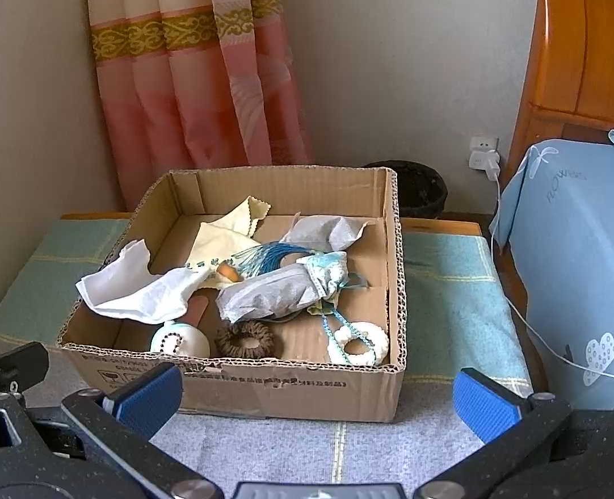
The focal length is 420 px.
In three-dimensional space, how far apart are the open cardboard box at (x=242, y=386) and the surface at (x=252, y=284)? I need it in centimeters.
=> Close to 10.5 centimeters.
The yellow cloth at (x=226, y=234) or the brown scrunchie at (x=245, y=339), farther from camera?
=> The yellow cloth is more distant.
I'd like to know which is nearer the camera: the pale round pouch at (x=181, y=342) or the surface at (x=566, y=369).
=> Going with the pale round pouch at (x=181, y=342).
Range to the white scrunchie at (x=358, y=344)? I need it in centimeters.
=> The depth is 32.0 centimeters.
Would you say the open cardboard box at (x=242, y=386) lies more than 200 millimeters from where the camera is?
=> yes
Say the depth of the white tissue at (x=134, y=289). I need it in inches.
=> Approximately 13.7 inches.
